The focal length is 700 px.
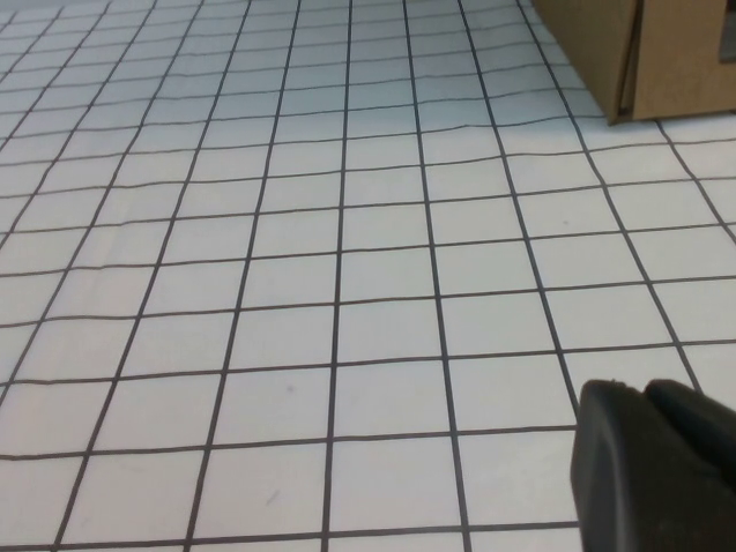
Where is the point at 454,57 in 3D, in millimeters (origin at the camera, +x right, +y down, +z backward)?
(62, -157, -508)

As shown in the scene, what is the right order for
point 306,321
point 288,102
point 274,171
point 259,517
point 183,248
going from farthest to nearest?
point 288,102 → point 274,171 → point 183,248 → point 306,321 → point 259,517

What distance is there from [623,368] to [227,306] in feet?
0.573

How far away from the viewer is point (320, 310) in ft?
1.048

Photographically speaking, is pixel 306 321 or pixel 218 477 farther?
pixel 306 321

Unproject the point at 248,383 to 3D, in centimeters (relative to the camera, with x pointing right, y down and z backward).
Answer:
(-4.9, 4.5, -29.0)

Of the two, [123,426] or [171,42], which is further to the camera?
[171,42]

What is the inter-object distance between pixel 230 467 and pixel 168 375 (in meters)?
0.058

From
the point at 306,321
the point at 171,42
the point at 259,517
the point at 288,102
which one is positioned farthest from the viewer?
the point at 171,42

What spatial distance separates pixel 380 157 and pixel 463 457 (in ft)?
0.696

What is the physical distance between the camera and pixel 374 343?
300mm

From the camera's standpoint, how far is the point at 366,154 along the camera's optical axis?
419 millimetres

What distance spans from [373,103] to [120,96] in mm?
187

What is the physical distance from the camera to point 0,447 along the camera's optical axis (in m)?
0.277

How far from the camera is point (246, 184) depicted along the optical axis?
406 mm

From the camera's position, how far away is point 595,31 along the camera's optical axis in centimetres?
42.5

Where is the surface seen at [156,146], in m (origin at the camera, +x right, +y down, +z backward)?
(-0.134, -0.082, -0.449)

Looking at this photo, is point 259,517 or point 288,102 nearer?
point 259,517

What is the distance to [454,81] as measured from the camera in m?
0.480

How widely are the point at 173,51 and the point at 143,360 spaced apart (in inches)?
13.43

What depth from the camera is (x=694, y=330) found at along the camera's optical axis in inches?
11.35

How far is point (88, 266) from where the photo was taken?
1.181ft

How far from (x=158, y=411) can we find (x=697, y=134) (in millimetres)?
324
